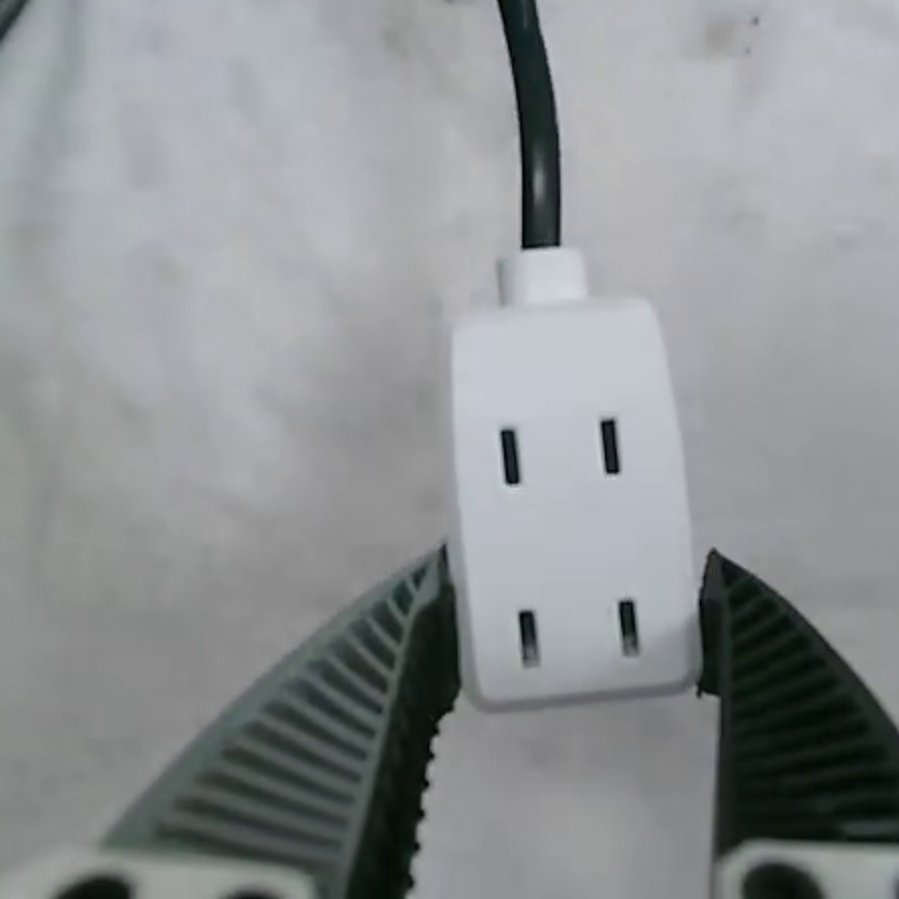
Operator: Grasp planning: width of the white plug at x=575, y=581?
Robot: 26 mm.
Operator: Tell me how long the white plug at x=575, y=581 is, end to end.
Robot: 54 mm.
